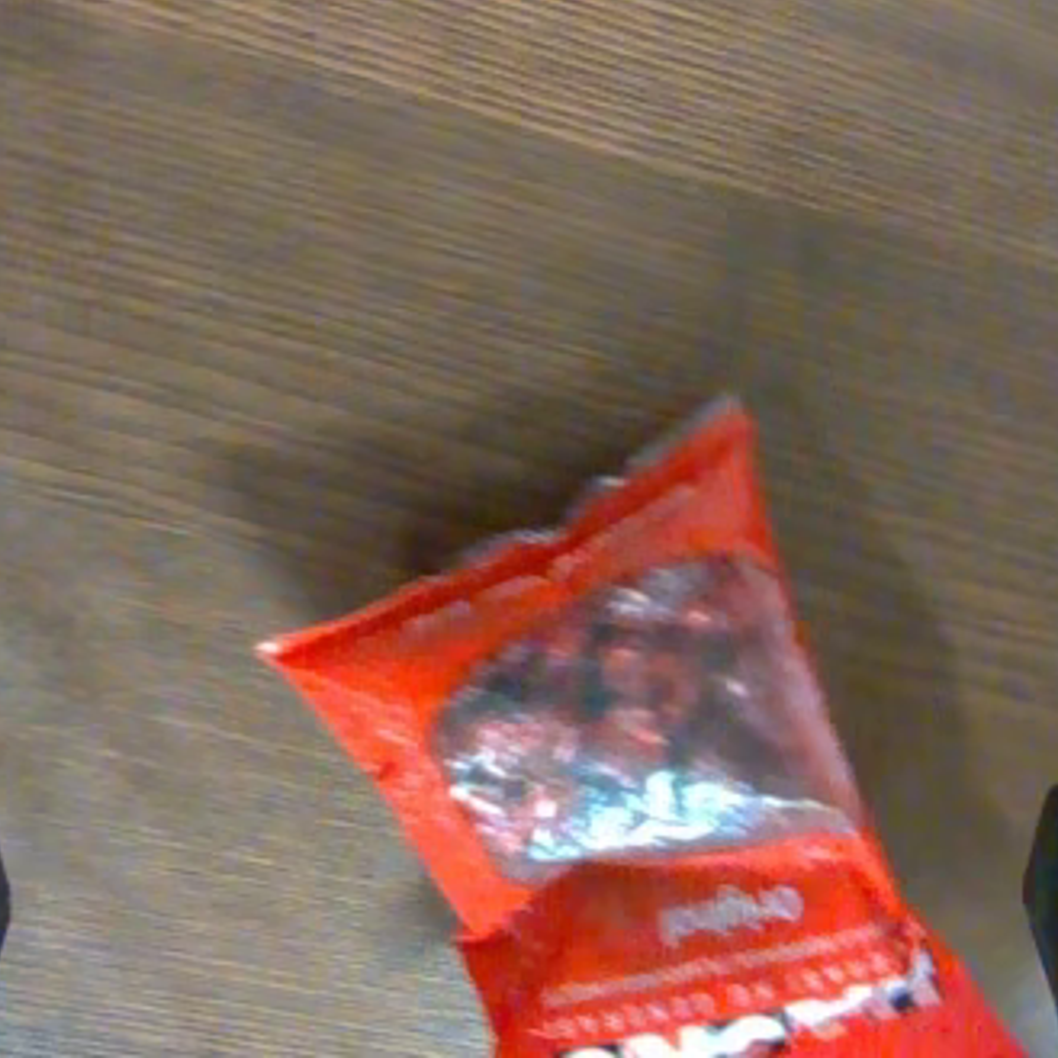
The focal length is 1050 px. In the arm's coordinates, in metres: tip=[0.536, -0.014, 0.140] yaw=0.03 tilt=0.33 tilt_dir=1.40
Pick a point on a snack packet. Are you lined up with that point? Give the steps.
Snack packet: pixel (567, 699)
Going straight down, the gripper lands at: (478, 569)
Error right in the image ≈ 0.018 m
Error up in the image ≈ -0.026 m
Image right, in the arm's axes = (cos(yaw), sin(yaw)) = (cos(0.03), sin(0.03)) = (1.000, 0.030)
Image up, in the arm's axes = (-sin(yaw), cos(yaw)) = (-0.030, 1.000)
Move = error right · image right + error up · image up = 0.018 · (1.000, 0.030) + (-0.026) · (-0.030, 1.000) = (0.019, -0.025) m
New position = tip + move = (0.536, -0.014) + (0.019, -0.025) = (0.555, -0.039) m
Length of the move = √(0.019² + (-0.025)²) = 0.031 m
Lined up (within 0.02 m)? 0.031 ≥ 0.02, so no
